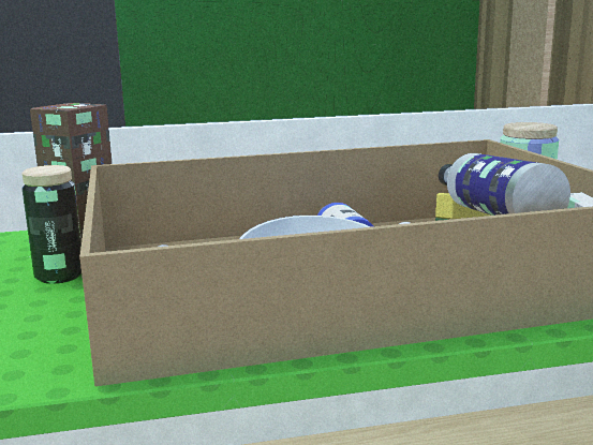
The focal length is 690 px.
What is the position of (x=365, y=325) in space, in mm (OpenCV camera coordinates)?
(65, 97, 651)

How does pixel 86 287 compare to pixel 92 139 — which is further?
pixel 92 139

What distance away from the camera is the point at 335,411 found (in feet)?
5.52

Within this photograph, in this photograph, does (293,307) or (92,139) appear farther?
(92,139)

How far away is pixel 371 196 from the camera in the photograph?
1048mm

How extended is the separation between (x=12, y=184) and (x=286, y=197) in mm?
663

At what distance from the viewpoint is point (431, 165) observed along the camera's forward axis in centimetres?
105.9

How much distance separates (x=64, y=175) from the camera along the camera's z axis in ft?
2.68

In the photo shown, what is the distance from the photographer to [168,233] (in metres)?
0.98

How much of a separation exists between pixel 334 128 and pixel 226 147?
0.773ft

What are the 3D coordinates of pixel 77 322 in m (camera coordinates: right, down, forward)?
(-0.233, 0.106, 0.731)

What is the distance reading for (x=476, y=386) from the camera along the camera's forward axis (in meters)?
1.76

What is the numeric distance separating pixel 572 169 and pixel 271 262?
0.47 meters

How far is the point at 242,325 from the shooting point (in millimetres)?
619

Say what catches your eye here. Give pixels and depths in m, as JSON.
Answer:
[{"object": "jar", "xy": [52, 223], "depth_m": 0.816}, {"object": "bottle", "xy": [505, 184], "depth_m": 0.743}]

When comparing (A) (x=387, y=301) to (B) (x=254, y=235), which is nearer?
(A) (x=387, y=301)

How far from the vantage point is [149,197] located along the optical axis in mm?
962

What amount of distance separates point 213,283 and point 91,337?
11.3 cm
